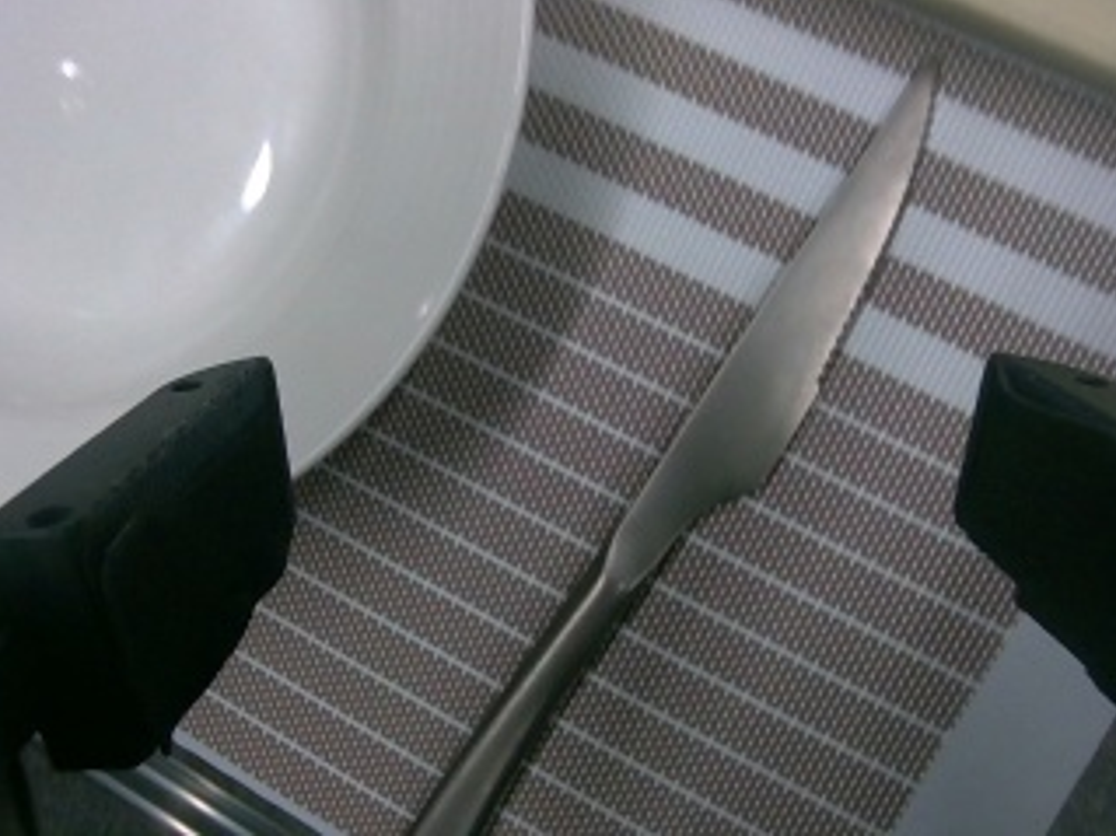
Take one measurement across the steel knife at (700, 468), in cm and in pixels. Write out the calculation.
Real size ~ 1.8 cm
Edge pixels: (669, 448), (739, 494)
Apparent size = sqrt((739 - 669)**2 + (494 - 448)**2) = 84 px
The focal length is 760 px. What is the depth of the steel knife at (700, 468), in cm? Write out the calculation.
Distance = focal length * real size / apparent size = 760 * 1.8 / 84 = 16.3 cm
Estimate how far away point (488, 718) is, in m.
0.176
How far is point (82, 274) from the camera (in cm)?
17.9
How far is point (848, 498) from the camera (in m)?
0.166
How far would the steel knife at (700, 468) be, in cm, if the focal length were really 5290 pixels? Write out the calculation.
Distance = focal length * real size / apparent size = 5290 * 1.8 / 84 = 113.4 cm
